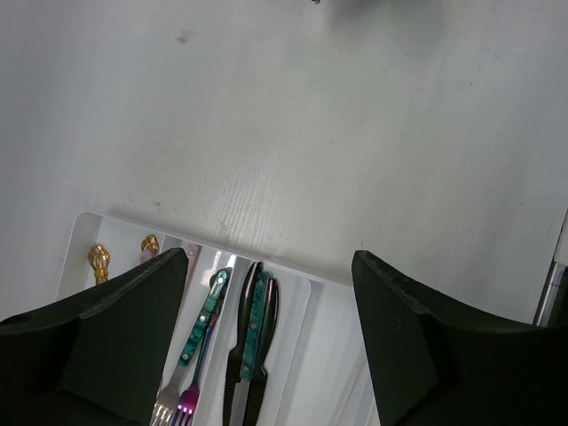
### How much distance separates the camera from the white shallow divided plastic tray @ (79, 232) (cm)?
39.2

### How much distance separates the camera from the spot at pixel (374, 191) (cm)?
36.3

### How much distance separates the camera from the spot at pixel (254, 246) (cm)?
38.0

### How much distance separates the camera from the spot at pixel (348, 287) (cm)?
33.5

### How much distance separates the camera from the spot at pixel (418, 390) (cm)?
8.0

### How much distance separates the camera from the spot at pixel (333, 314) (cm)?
36.5

